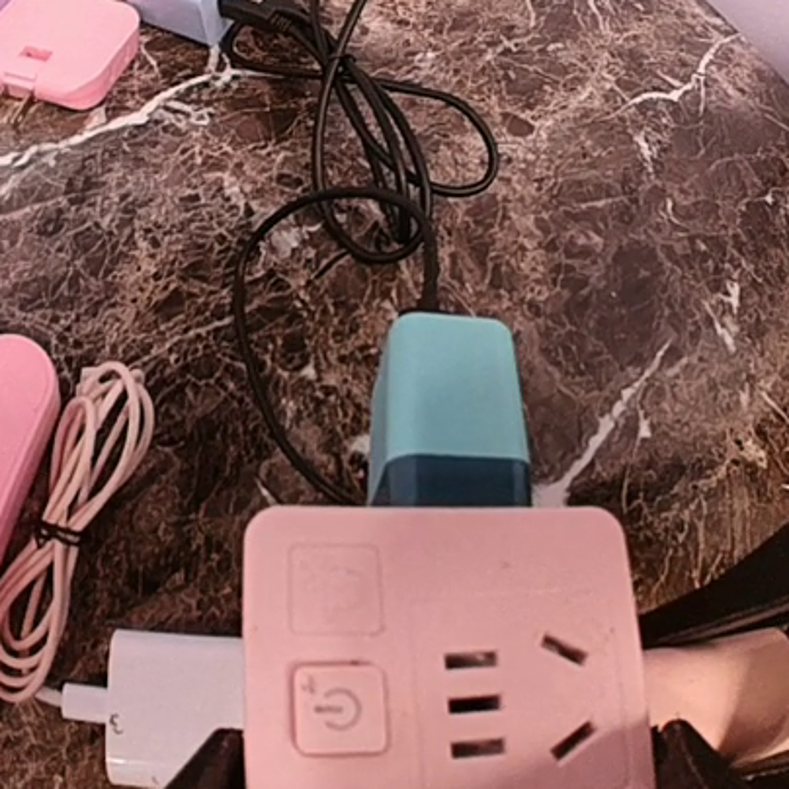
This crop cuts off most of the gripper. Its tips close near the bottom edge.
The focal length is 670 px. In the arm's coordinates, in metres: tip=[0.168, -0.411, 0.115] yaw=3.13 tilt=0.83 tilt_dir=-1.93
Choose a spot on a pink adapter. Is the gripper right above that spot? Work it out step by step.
Pink adapter: at (446, 702)
Going straight down, the gripper lands at: (459, 766)
Gap right in the picture ≈ -0.006 m
Gap up in the picture ≈ 0.012 m
Picture right, in the arm's axes = (cos(yaw), sin(yaw)) = (cos(3.13), sin(3.13)) = (-1.000, 0.012)
Picture up, in the arm's axes = (-sin(yaw), cos(yaw)) = (-0.012, -1.000)
Move = gap right × picture right + gap up × picture up = -0.006 × (-1.000, 0.012) + 0.012 × (-0.012, -1.000) = (0.006, -0.012) m
New position = tip + move = (0.168, -0.411) + (0.006, -0.012) = (0.174, -0.423) m
Distance to move = √(0.006² + (-0.012)²) = 0.013 m
Lined up (within 0.02 m)? 0.013 < 0.02, so yes
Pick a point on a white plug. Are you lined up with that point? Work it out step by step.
White plug: at (176, 686)
Going straight down, the gripper lands at: (459, 766)
Gap right in the picture ≈ -0.045 m
Gap up in the picture ≈ 0.007 m
Picture right, in the arm's axes = (cos(yaw), sin(yaw)) = (cos(3.13), sin(3.13)) = (-1.000, 0.012)
Picture up, in the arm's axes = (-sin(yaw), cos(yaw)) = (-0.012, -1.000)
Move = gap right × picture right + gap up × picture up = -0.045 × (-1.000, 0.012) + 0.007 × (-0.012, -1.000) = (0.045, -0.008) m
New position = tip + move = (0.168, -0.411) + (0.045, -0.008) = (0.213, -0.419) m
Distance to move = √(0.045² + (-0.008)²) = 0.046 m
Lined up (within 0.02 m)? 0.046 ≥ 0.02, so no
